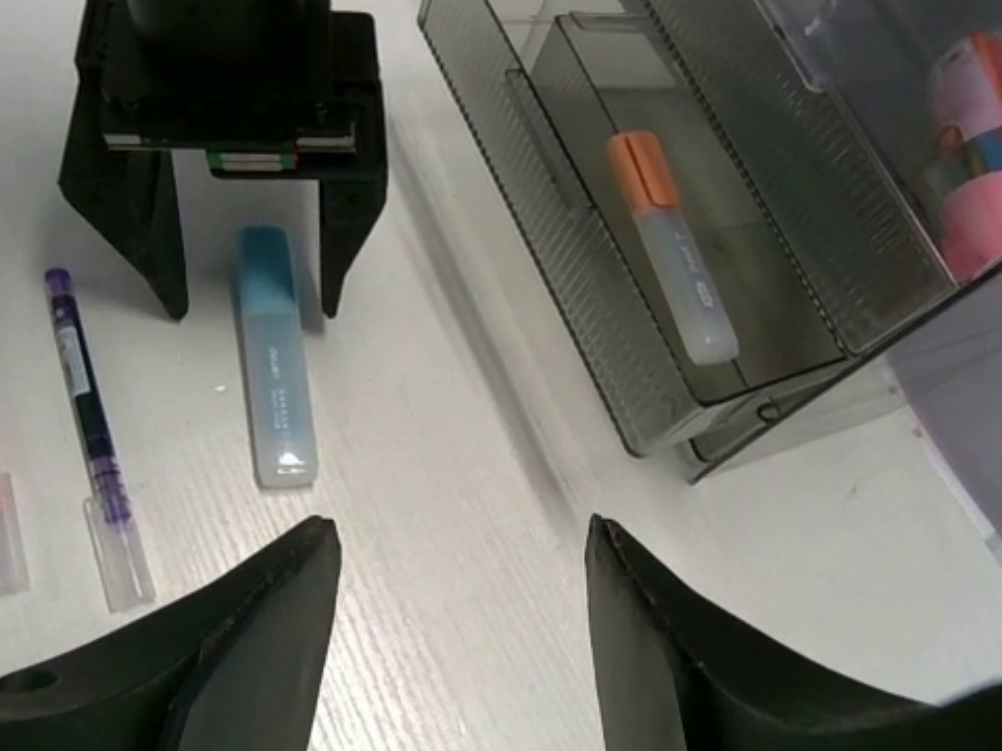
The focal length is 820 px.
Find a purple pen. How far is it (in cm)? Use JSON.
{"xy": [111, 520], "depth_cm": 29.4}
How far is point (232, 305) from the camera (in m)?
0.354
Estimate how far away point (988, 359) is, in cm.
43.4
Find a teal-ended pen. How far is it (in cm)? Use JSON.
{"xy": [266, 284], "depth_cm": 34.5}
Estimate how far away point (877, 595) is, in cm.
40.8
